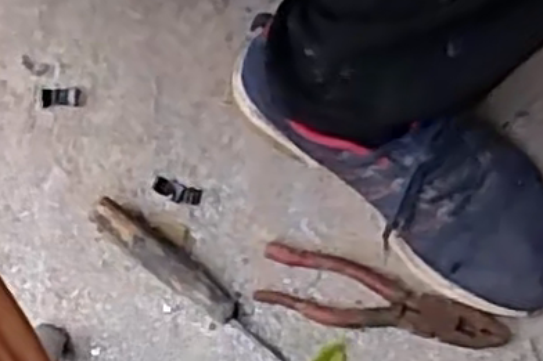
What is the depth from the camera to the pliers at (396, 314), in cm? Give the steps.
Edges: (262, 290), (494, 347)
Physical size parallel to the image plane ≈ 16.8 cm
Size in pixels = √((494 − 262)² + (347 − 290)²) = 239 px
Focal length ≈ 940 px
Distance = focal length × physical size ÷ size in pixels = 940 × 16.8 ÷ 239 = 66.1 cm
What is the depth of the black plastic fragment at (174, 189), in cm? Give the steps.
Edges: (153, 182), (201, 200)
Physical size parallel to the image plane ≈ 3.8 cm
Size in pixels = √((201 − 153)² + (200 − 182)²) = 51 px
Distance = focal length × physical size ÷ size in pixels = 940 × 3.8 ÷ 51 = 70.0 cm
